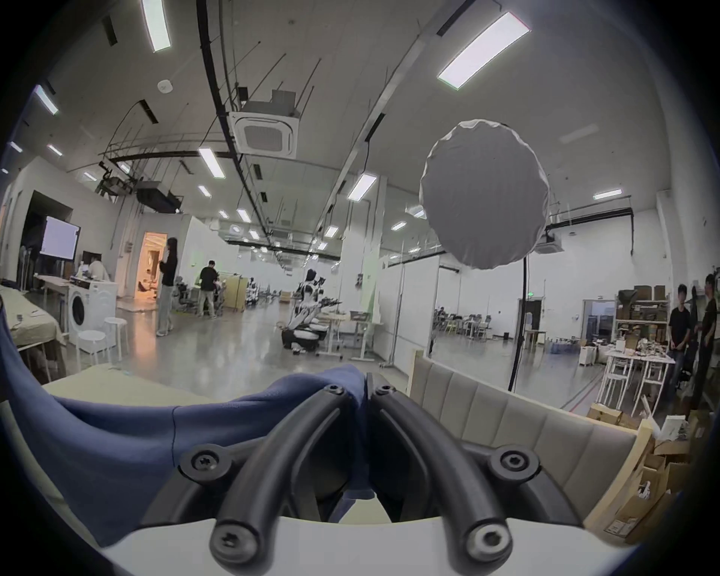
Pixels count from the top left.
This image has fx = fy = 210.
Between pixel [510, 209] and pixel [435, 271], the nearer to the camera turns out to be pixel [510, 209].
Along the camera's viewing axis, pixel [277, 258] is seven hundred eighty-three centimetres out.
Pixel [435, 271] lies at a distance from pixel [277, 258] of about six hundred seventy centimetres.
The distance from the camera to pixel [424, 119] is three hundred seventy-seven centimetres.
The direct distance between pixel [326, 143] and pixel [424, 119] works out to two hundred seventy-seven centimetres.
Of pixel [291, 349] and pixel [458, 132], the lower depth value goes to pixel [458, 132].
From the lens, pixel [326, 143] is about five hundred seven centimetres away.
